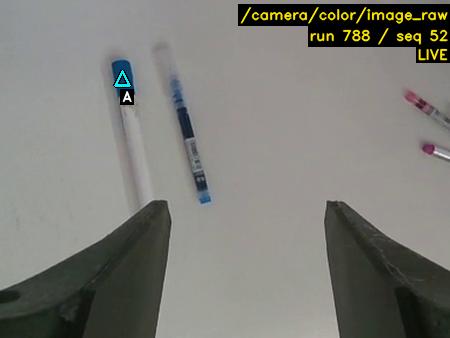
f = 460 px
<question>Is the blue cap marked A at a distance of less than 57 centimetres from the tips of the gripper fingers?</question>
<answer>Yes.</answer>
